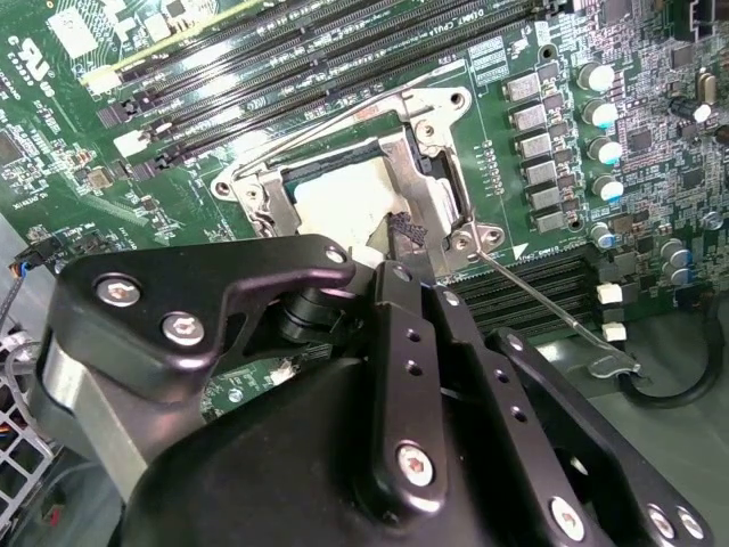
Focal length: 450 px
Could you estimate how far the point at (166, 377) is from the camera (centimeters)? 6.8 cm
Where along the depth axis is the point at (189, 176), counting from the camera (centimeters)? 17.6 cm
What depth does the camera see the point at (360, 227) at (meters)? 0.174 m
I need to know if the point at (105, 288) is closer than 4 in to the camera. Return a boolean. true
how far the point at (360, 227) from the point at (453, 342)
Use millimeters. 79 mm
